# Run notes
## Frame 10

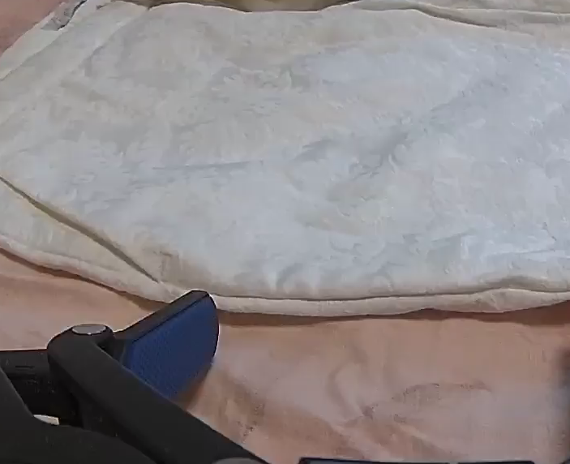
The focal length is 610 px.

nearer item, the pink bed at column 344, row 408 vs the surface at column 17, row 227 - The pink bed at column 344, row 408
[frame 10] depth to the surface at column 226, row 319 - 0.162 m
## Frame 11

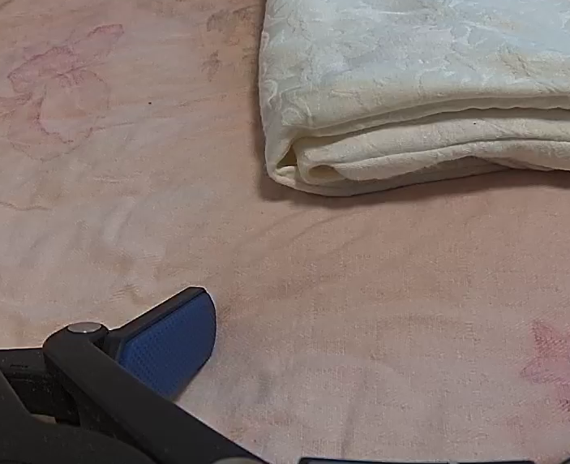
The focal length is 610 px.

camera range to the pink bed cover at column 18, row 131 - 0.218 m
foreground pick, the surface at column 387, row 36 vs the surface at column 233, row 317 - The surface at column 233, row 317
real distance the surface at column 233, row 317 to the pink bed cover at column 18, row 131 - 0.128 m
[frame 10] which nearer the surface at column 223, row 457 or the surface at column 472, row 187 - The surface at column 223, row 457
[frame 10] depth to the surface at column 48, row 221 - 0.196 m
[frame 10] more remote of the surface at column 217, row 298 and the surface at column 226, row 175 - The surface at column 226, row 175
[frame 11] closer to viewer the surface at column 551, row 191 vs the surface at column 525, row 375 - The surface at column 525, row 375
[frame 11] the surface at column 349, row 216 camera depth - 0.169 m
